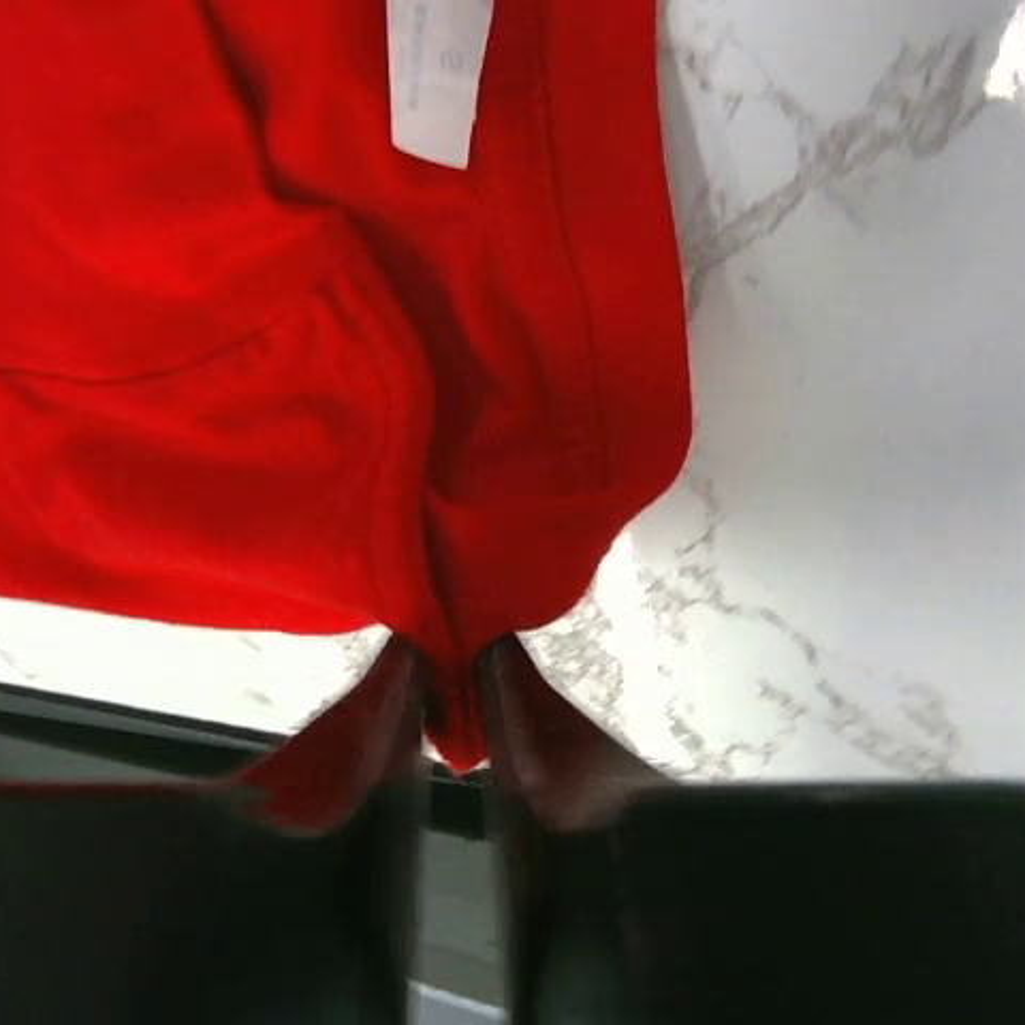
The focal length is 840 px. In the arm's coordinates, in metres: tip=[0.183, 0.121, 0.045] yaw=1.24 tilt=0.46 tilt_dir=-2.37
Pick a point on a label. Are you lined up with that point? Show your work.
Label: pixel (438, 37)
Where the gripper would land: (469, 608)
Gap right in the picture ≈ -0.014 m
Gap up in the picture ≈ 0.088 m
Picture right, in the arm's axes = (cos(yaw), sin(yaw)) = (cos(1.24), sin(1.24)) = (0.325, 0.946)
Picture up, in the arm's axes = (-sin(yaw), cos(yaw)) = (-0.946, 0.325)
Move = gap right · picture right + gap up · picture up = -0.014 · (0.325, 0.946) + 0.088 · (-0.946, 0.325) = (-0.088, 0.015) m
Target = tip + move = (0.183, 0.121) + (-0.088, 0.015) = (0.095, 0.136) m
Distance to move = √((-0.088)² + 0.015²) = 0.089 m
Lined up (within 0.02 m)? 0.089 ≥ 0.02, so no
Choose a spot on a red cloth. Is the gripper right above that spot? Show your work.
Red cloth: pixel (150, 342)
Where the gripper would land: (469, 608)
Gap right in the picture ≈ -0.082 m
Gap up in the picture ≈ 0.029 m
Picture right, in the arm's axes = (cos(yaw), sin(yaw)) = (cos(1.24), sin(1.24)) = (0.325, 0.946)
Picture up, in the arm's axes = (-sin(yaw), cos(yaw)) = (-0.946, 0.325)
Move = gap right · picture right + gap up · picture up = -0.082 · (0.325, 0.946) + 0.029 · (-0.946, 0.325) = (-0.054, -0.068) m
Target = tip + move = (0.183, 0.121) + (-0.054, -0.068) = (0.129, 0.053) m
Distance to move = √((-0.054)² + (-0.068)²) = 0.087 m
Lined up (within 0.02 m)? 0.087 ≥ 0.02, so no
